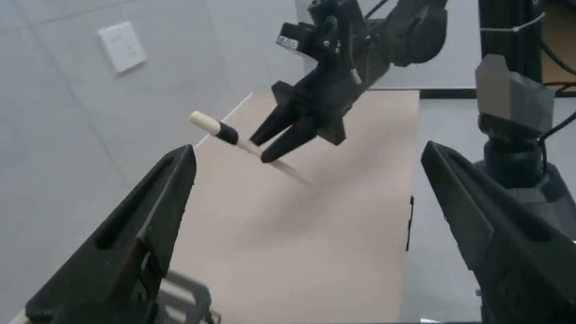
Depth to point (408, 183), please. Approximately 63.6 cm.
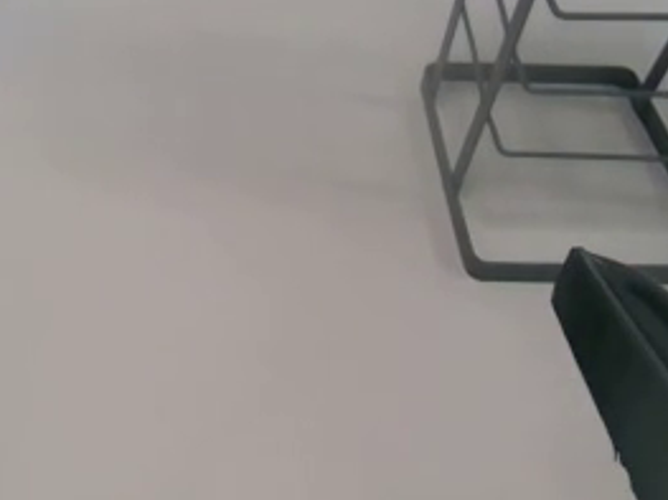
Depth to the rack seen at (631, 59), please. Approximately 54.2 cm.
